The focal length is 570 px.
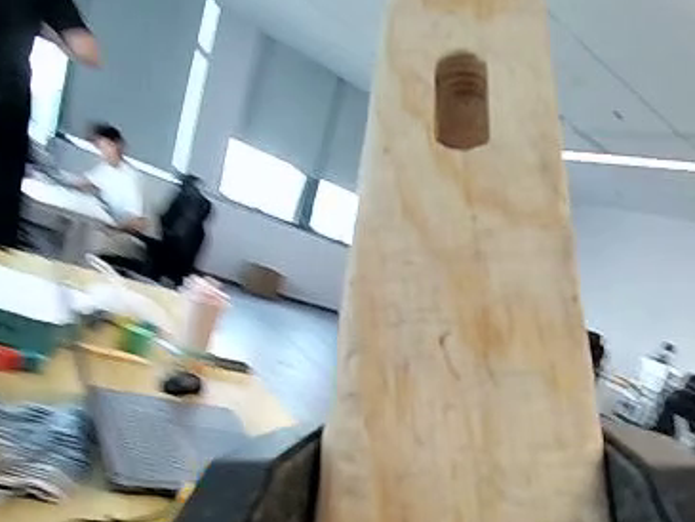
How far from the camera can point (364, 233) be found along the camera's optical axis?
0.324ft

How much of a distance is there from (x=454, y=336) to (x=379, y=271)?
0.02m

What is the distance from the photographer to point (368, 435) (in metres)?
0.08

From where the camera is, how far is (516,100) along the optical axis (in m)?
0.11

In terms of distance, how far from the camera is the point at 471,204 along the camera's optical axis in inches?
3.80

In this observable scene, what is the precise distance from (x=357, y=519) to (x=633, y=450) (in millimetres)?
38

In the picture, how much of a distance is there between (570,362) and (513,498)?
0.075 ft

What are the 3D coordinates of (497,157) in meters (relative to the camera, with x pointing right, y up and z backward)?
(0.026, 0.017, -0.100)

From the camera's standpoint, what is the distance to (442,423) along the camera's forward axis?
0.256 feet

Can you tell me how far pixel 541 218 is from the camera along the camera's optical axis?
95 mm

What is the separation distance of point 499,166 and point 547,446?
0.159ft

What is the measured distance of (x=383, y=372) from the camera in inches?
3.32

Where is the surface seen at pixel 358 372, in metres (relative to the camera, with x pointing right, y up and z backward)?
(0.002, -0.016, -0.085)

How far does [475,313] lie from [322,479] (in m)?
0.03

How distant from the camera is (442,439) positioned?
0.253 feet

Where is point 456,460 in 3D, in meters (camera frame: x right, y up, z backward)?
(0.015, -0.027, -0.075)

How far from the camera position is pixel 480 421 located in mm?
77
